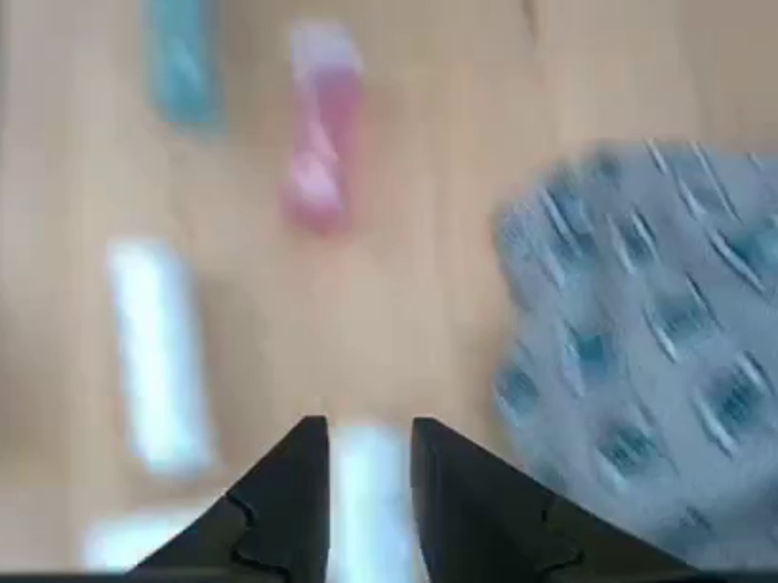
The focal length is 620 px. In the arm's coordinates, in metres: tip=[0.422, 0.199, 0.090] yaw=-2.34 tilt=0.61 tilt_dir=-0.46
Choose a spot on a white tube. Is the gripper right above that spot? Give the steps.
White tube: pixel (363, 502)
Where the gripper would land: (413, 459)
Error right in the picture: about -0.017 m
Error up in the picture: about -0.015 m
Picture right, in the arm's axes = (cos(yaw), sin(yaw)) = (cos(-2.34), sin(-2.34)) = (-0.696, -0.718)
Picture up, in the arm's axes = (-sin(yaw), cos(yaw)) = (0.718, -0.696)
Move = error right * picture right + error up * picture up = -0.017 * (-0.696, -0.718) + (-0.015) * (0.718, -0.696) = (0.001, 0.023) m
Target = tip + move = (0.422, 0.199) + (0.001, 0.023) = (0.423, 0.222) m
Distance to move = sqrt(0.001^2 + 0.023^2) = 0.023 m
Lined up (within 0.02 m)? 0.023 >= 0.02, so no
